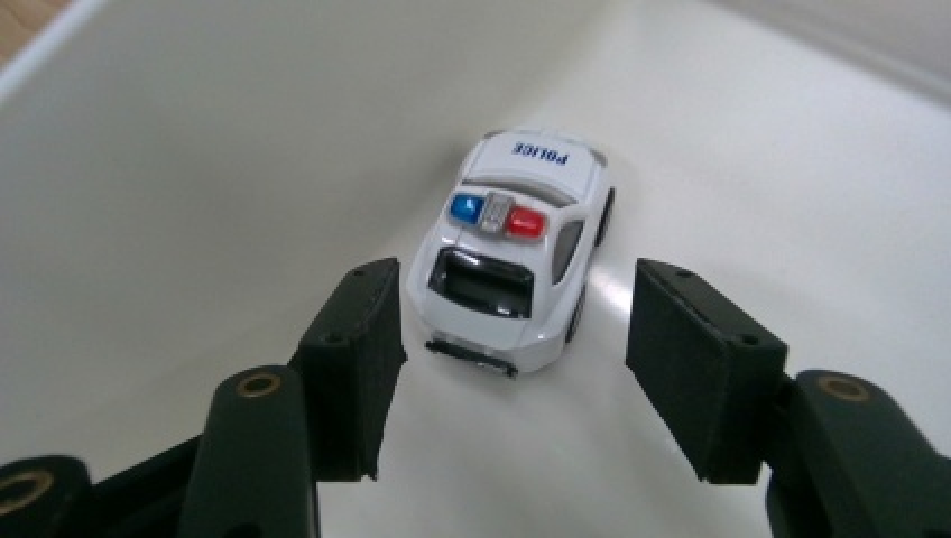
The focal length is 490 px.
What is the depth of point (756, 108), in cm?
14.0
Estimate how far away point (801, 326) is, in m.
0.122
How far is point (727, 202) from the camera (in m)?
0.134
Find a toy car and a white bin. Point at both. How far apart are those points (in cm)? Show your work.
Toy car: pixel (496, 276), depth: about 12.0 cm
White bin: pixel (238, 135), depth: about 9.1 cm
Offset across the image: about 5.6 cm
Depth offset = 12.0 - 9.1 = 2.9 cm
Straight-line distance = sqrt(offset across the image^2 + depth offset^2) = sqrt(5.6^2 + 2.9^2) = 6.3 cm
